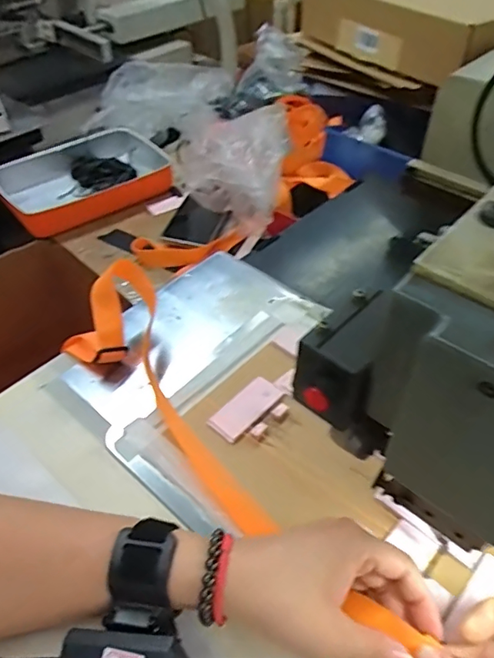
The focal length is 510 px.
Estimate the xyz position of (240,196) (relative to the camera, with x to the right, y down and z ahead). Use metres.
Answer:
(-0.010, -0.203, 0.789)

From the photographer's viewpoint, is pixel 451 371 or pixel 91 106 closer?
pixel 451 371

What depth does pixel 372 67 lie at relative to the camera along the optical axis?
0.81m

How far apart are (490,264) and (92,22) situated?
50.62 inches

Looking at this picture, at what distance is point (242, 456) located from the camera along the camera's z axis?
1.377 feet

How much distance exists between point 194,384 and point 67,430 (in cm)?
11.7

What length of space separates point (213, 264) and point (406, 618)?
15.96 inches

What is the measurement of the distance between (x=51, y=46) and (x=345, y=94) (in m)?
0.70

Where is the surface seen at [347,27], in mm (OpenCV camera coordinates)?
(164, -494, 854)

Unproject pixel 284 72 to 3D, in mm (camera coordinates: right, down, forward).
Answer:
(74, -508, 1029)

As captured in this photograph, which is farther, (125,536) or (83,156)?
(83,156)

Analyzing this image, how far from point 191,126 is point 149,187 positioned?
27.2 cm

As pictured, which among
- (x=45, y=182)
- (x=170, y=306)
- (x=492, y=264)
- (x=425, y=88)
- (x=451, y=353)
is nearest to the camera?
(x=451, y=353)

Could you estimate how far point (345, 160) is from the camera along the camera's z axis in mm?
834

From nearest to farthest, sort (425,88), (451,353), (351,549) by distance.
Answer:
1. (451,353)
2. (351,549)
3. (425,88)

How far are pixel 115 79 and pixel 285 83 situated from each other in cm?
33.7

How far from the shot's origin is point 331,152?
2.822 ft

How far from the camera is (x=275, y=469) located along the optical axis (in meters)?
0.41

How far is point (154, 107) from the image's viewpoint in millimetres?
1036

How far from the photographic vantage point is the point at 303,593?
0.28m

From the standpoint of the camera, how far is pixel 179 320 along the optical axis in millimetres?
526

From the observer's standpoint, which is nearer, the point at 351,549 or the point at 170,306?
the point at 351,549

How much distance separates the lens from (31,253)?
0.77m
